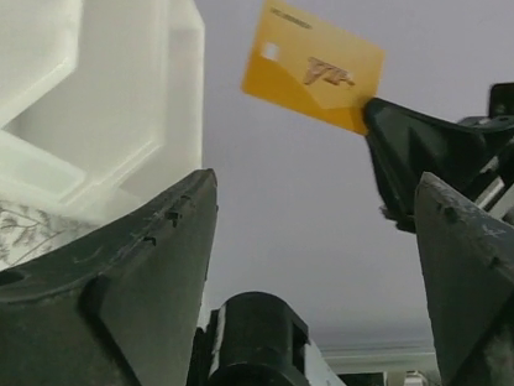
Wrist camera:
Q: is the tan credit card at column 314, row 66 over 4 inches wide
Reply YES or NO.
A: NO
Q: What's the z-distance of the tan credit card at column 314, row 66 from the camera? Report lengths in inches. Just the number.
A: 11.9
